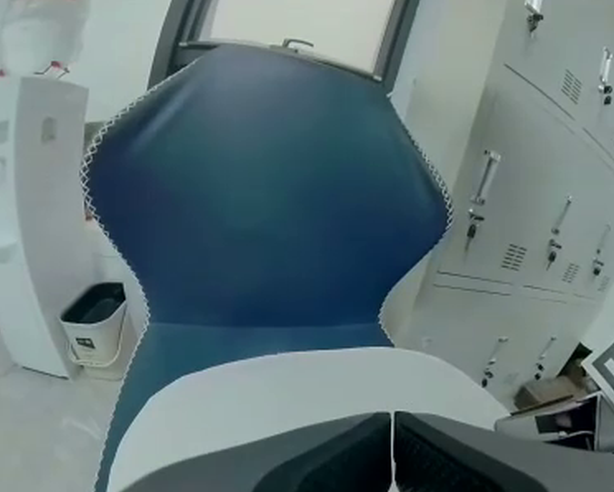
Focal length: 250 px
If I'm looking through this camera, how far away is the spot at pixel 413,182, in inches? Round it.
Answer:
14 in
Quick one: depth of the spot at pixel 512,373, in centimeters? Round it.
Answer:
62 cm
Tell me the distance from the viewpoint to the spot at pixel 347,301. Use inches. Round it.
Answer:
15 in
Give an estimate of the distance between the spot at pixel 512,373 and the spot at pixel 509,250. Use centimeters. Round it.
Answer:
55 cm
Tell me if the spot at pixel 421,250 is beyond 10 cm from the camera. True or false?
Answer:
true
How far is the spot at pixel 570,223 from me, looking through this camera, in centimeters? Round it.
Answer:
44 cm
